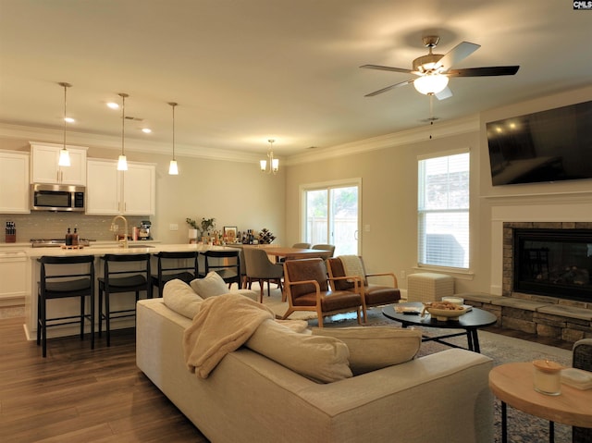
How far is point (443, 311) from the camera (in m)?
3.34
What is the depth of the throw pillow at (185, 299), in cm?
280.9
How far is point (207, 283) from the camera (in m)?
3.03
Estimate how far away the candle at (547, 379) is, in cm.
165.2
